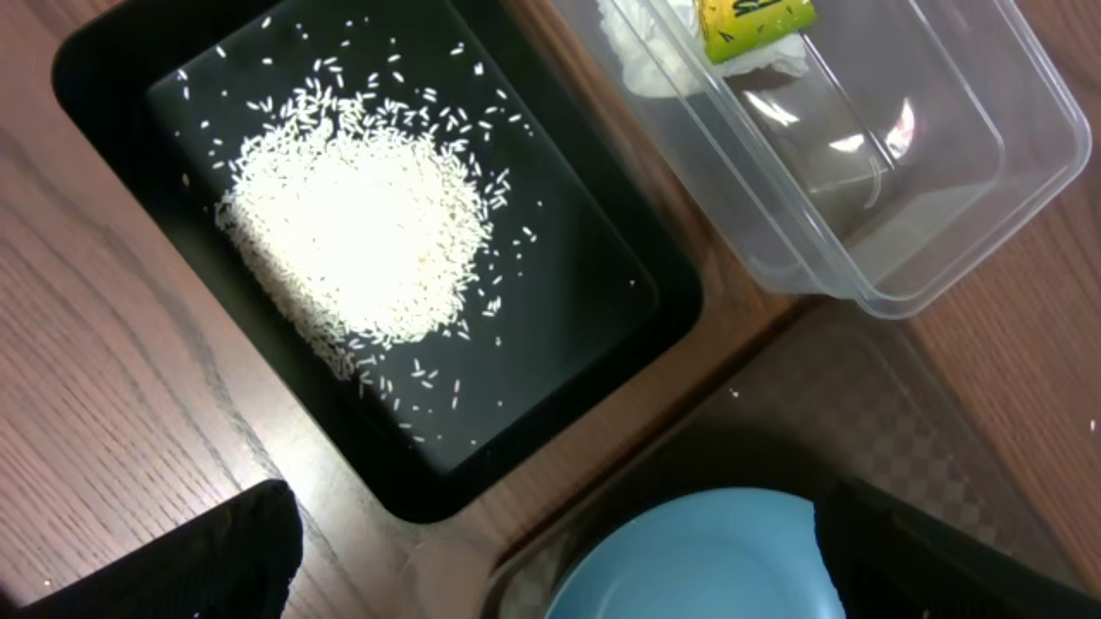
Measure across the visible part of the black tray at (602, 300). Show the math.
Real span: about 20.6 cm
Edge pixels: (224, 307), (540, 57)
Span in pixels = sqrt((540 - 224)^2 + (307 - 57)^2) = 403 px
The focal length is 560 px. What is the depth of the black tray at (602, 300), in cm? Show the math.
Distance = focal length * real span / span in pixels = 560 * 20.6 / 403 = 28.6 cm
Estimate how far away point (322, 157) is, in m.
0.287
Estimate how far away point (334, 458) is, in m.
0.288
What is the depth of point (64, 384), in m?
0.271
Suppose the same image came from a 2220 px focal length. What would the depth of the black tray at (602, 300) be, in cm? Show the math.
Distance = focal length * real span / span in pixels = 2220 * 20.6 / 403 = 113.5 cm
